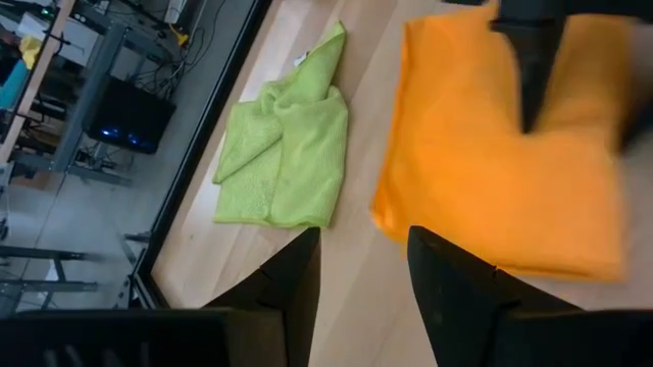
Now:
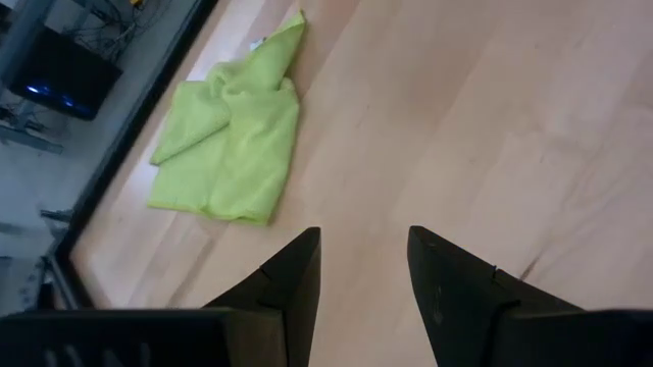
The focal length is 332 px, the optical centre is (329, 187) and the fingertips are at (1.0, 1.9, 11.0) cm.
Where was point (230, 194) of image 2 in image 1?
[289, 202]
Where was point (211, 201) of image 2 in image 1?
[272, 211]
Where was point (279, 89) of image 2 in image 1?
[326, 97]
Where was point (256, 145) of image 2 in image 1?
[310, 153]
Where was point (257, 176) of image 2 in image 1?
[314, 183]
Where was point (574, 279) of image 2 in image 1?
out of view
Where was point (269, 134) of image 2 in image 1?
[322, 141]
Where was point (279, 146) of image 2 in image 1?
[332, 151]
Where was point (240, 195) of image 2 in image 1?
[299, 202]
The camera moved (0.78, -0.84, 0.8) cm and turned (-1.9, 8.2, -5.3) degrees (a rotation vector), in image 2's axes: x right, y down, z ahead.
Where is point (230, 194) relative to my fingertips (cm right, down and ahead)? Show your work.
In image 1: (289, 202)
Lens distortion: small
Without the rotation = (289, 202) rotated by (1.9, -8.2, 5.3) degrees = (239, 185)
Shift in x = 239 - 230 = 9 px, too small to triangulate
Estimated depth ≈ 33.0 cm
Right of the camera = (x - centre x) × depth / focal length = (230 - 329) × 33.0 / 332 = -9.8 cm
Down from the camera = (y - centre y) × depth / focal length = (194 - 187) × 33.0 / 332 = 0.7 cm
From the fingertips = (right, down, depth) - fingertips = (-9.8, 0.7, 33.0) - (1.0, 1.9, 11.0) = (-10.8, -1.2, 22.0) cm
Is that point where the fingertips would close? no
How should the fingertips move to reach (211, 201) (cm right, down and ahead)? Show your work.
In image 1: (272, 211)
Lens distortion: small
Without the rotation = (272, 211) rotated by (1.9, -8.2, 5.3) degrees = (220, 193)
Shift in x = 220 - 211 = 9 px, too small to triangulate
Estimated depth ≈ 34.2 cm
Right of the camera = (x - centre x) × depth / focal length = (211 - 329) × 34.2 / 332 = -12.2 cm
Down from the camera = (y - centre y) × depth / focal length = (201 - 187) × 34.2 / 332 = 1.4 cm
From the fingertips = (right, down, depth) - fingertips = (-12.2, 1.4, 34.2) - (1.0, 1.9, 11.0) = (-13.2, -0.5, 23.2) cm
Is that point where the fingertips would close? no
